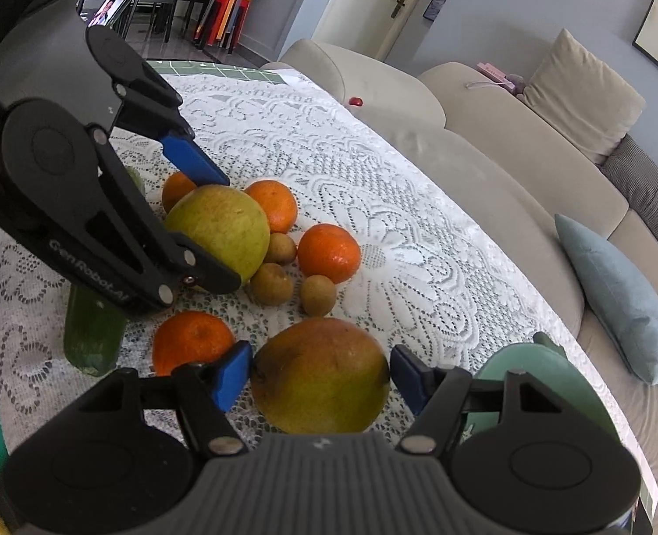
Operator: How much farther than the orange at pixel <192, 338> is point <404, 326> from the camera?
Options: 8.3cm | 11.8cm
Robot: 11.8cm
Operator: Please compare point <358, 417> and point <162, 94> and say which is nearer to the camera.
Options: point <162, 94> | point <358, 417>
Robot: point <358, 417>
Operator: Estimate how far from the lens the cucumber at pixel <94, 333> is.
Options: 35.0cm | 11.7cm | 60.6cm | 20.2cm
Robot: 11.7cm
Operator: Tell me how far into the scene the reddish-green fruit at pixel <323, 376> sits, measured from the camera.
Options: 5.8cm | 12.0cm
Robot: 12.0cm
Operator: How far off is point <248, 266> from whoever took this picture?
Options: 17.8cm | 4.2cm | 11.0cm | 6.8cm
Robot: 17.8cm
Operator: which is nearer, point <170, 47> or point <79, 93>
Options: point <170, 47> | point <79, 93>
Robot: point <79, 93>
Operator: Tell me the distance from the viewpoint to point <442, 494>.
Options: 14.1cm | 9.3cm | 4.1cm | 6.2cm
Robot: 4.1cm
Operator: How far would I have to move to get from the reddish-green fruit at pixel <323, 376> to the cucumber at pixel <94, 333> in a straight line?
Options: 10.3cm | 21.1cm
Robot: 10.3cm
